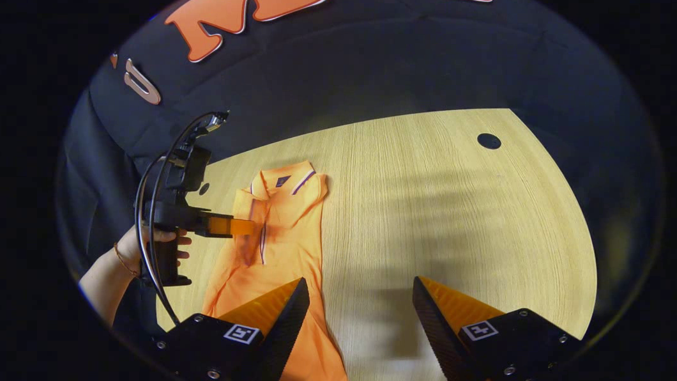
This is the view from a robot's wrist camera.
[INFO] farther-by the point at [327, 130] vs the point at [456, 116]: 5.1 in.
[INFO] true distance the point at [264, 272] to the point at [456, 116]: 22.5 in.
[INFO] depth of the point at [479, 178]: 11.6 in.
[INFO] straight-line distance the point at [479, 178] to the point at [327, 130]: 16.1 in.
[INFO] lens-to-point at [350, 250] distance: 11.9 in.
